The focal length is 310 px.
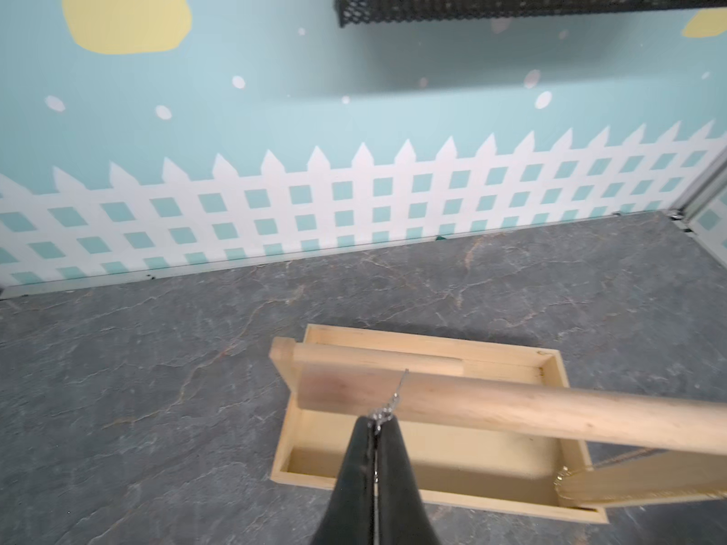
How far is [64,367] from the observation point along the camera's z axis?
15.07 inches

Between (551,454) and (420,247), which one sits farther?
(420,247)

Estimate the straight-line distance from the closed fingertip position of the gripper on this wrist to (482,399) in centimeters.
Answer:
4.9

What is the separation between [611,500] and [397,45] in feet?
1.426

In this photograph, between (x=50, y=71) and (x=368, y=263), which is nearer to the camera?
(x=50, y=71)

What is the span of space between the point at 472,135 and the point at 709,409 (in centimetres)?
37.0

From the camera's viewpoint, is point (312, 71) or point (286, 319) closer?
point (312, 71)

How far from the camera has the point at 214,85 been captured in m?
0.321

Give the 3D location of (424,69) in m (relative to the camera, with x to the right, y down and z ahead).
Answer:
(0.070, -0.218, 0.341)

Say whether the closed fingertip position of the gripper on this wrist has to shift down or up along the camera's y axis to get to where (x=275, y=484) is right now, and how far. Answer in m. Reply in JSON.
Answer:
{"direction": "down", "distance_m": 0.150}

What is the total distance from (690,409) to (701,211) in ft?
2.285

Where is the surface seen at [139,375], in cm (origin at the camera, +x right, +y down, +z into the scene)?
(-27.0, 11.5, 37.7)

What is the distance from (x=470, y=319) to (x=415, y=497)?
0.383 m

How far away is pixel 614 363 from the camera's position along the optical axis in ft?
1.265

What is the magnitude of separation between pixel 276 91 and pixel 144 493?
1.342 ft

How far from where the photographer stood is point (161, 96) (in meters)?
0.321

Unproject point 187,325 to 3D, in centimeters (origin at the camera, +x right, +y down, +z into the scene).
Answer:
(-23.5, 6.6, 41.5)

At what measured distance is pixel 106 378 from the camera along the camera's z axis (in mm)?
375

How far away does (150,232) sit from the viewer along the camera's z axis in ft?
1.450

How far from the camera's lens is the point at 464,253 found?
19.33 inches

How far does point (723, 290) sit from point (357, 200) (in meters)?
0.575

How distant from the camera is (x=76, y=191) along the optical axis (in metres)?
0.382

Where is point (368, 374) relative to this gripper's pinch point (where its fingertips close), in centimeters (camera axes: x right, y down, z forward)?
(0.0, -0.9, 2.9)

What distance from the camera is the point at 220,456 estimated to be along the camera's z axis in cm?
32.8

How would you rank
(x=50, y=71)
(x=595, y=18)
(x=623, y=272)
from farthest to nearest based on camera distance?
(x=623, y=272) > (x=595, y=18) > (x=50, y=71)

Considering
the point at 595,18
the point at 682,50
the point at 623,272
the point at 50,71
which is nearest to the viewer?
the point at 50,71

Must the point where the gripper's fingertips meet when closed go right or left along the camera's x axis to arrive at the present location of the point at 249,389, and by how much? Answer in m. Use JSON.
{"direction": "left", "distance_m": 0.137}
